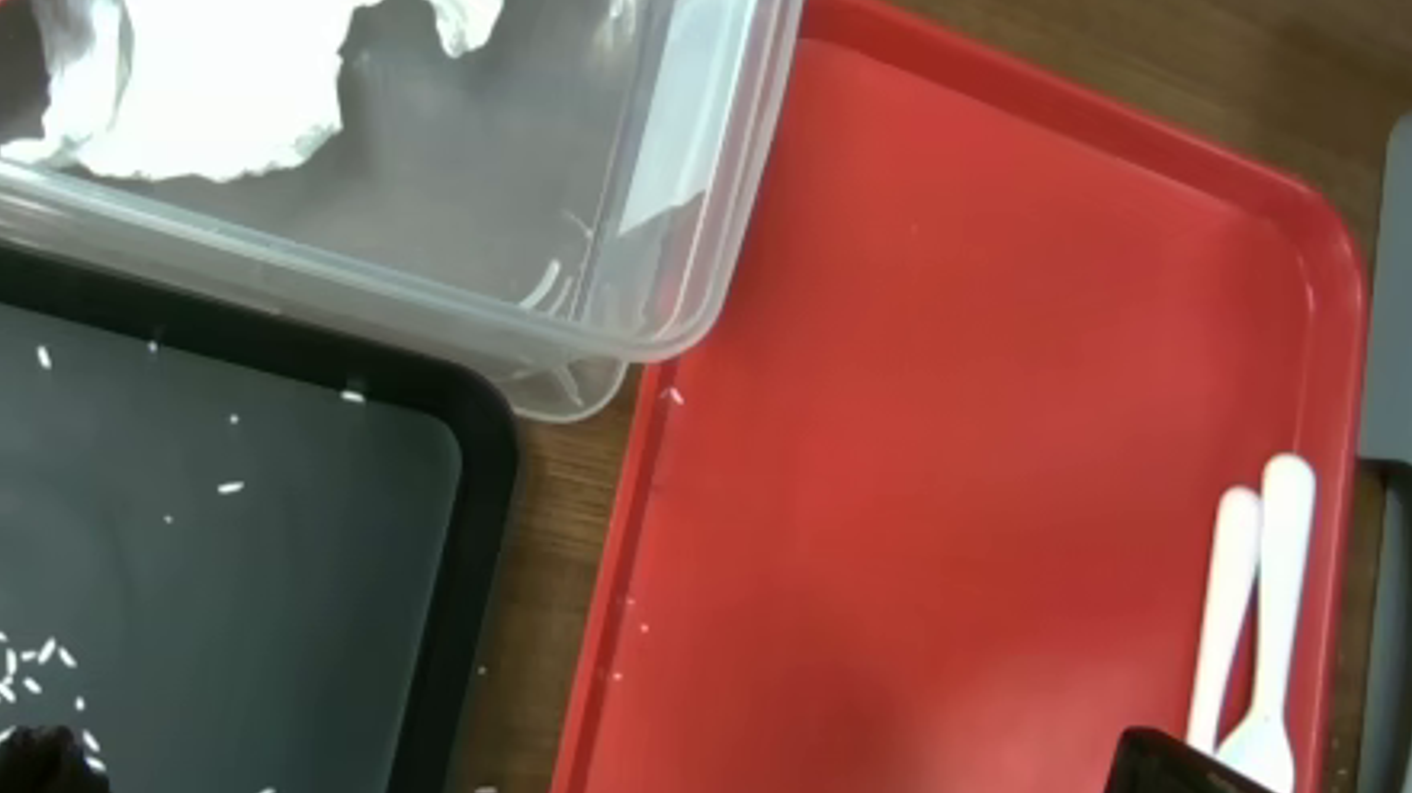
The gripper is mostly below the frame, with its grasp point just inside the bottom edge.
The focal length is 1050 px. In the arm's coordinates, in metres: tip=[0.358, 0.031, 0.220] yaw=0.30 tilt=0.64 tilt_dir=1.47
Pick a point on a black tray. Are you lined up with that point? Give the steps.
Black tray: pixel (264, 621)
Where the gripper would land, going straight down: (391, 617)
Gap right in the picture ≈ -0.036 m
Gap up in the picture ≈ 0.000 m
Picture right, in the arm's axes = (cos(yaw), sin(yaw)) = (cos(0.30), sin(0.30)) = (0.955, 0.296)
Picture up, in the arm's axes = (-sin(yaw), cos(yaw)) = (-0.296, 0.955)
Move = gap right × picture right + gap up × picture up = -0.036 × (0.955, 0.296) + 0.000 × (-0.296, 0.955) = (-0.034, -0.011) m
Goal = tip + move = (0.358, 0.031) + (-0.034, -0.011) = (0.324, 0.020) m
Length of the move = √((-0.034)² + (-0.011)²) = 0.036 m
Lined up (within 0.02 m)? 0.036 ≥ 0.02, so no
